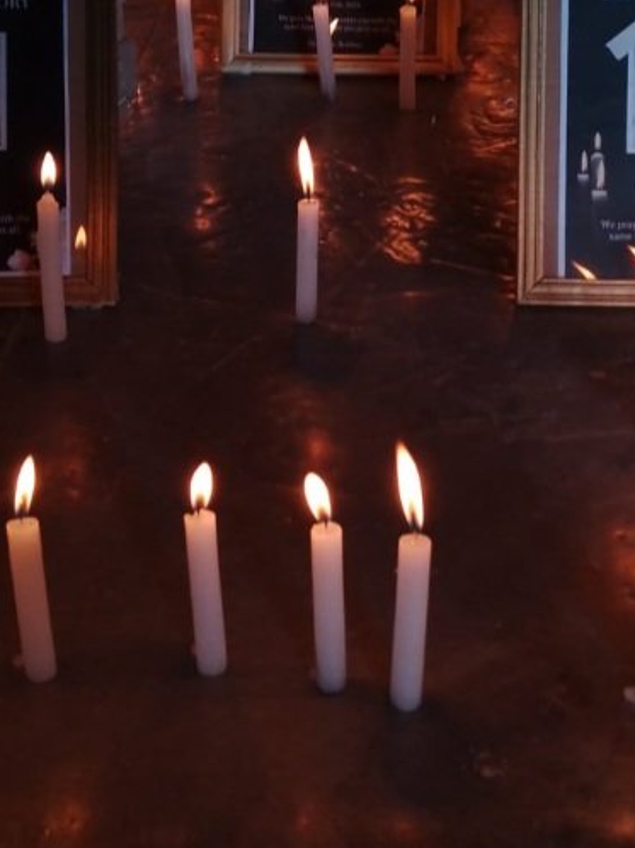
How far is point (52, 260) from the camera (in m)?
2.65
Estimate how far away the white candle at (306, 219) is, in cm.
270.9
